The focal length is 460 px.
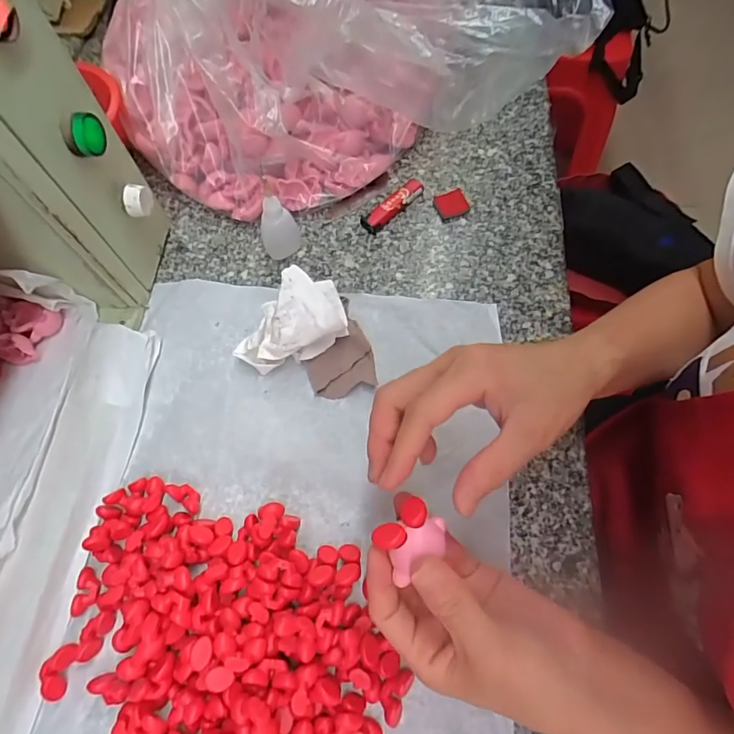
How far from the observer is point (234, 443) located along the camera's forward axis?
1.216 feet

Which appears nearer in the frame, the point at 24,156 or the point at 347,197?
the point at 24,156

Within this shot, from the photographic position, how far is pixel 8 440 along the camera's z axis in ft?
1.193

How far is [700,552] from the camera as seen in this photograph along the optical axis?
10.01 inches

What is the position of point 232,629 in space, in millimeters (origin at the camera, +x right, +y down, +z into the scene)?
(-85, 166, 292)

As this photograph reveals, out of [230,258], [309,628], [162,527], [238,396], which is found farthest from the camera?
[230,258]

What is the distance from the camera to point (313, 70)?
433 millimetres

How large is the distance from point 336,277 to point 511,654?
12.99 inches

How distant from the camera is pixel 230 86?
0.397 m

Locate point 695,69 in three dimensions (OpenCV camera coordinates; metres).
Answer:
(1.054, -0.954, 1.482)

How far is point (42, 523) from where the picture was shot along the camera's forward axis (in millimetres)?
335

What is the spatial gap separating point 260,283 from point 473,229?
21.4 cm

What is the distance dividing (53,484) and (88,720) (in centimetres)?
15.8

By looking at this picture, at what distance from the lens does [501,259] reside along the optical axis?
43.9 centimetres

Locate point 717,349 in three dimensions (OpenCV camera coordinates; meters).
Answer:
(0.214, -0.011, 0.283)

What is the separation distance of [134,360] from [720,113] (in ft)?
6.696

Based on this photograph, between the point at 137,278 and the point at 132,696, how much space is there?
317mm

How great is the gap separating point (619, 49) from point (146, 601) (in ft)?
3.934

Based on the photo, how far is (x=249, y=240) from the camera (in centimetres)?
46.4

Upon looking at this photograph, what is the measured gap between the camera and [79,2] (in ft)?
2.099

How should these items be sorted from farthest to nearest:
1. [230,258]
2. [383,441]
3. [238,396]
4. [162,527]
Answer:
[230,258]
[238,396]
[162,527]
[383,441]

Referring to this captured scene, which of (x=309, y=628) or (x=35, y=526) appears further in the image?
(x=35, y=526)

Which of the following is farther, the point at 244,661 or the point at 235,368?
the point at 235,368
